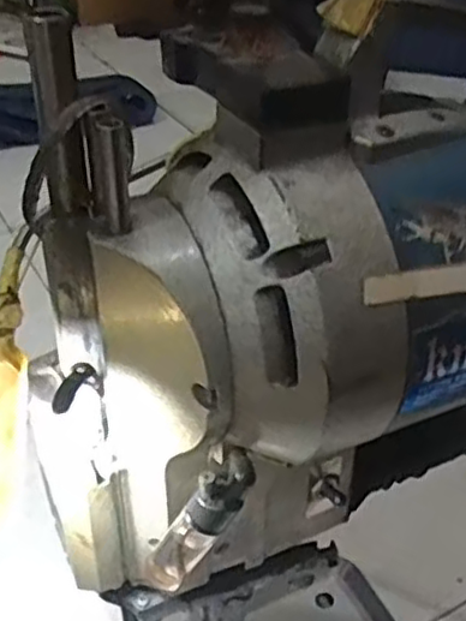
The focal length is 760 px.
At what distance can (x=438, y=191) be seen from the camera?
0.298 metres

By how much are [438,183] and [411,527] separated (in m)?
0.459

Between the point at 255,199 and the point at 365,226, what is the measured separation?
0.141 ft

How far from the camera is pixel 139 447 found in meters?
0.338

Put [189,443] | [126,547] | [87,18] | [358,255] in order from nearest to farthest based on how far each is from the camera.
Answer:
[358,255], [189,443], [126,547], [87,18]

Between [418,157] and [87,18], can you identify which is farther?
[87,18]

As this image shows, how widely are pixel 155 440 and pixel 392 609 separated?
0.397 metres

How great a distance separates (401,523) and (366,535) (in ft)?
0.110

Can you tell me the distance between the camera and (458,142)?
314mm

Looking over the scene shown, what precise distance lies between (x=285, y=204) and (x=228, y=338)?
5.4 cm

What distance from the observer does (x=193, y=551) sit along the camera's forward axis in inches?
13.02

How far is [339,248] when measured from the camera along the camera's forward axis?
280mm

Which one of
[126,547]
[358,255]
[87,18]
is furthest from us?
[87,18]

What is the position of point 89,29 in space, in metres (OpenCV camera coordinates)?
(-0.335, -0.659, 1.785)

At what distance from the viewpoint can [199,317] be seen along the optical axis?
0.282 m

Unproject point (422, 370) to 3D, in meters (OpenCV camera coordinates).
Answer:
(0.076, 0.024, 0.302)

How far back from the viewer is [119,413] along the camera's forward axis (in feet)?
1.098

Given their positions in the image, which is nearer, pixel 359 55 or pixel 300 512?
pixel 359 55

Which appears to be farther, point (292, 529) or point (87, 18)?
point (87, 18)

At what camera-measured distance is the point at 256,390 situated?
0.293 m

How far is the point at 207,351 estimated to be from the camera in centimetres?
28.4

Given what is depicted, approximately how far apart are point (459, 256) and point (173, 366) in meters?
0.122

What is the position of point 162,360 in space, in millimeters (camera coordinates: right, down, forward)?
(-28, 20, 301)
